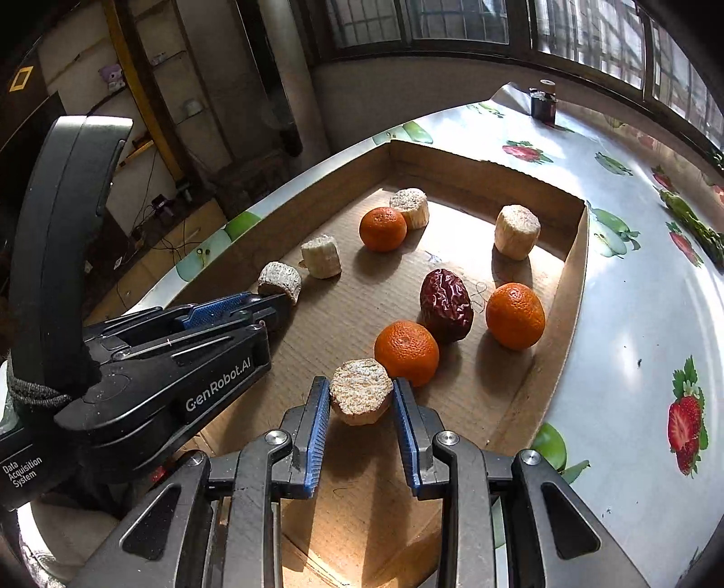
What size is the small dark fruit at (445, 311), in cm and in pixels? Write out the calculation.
Physical size ≈ 4.0 cm
Edge pixels: (435, 269), (453, 341)
Size in pixels = √((453 - 435)² + (341 - 269)²) = 74 px
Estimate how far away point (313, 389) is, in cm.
10.7
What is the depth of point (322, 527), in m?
0.104
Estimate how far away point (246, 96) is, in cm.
126.9
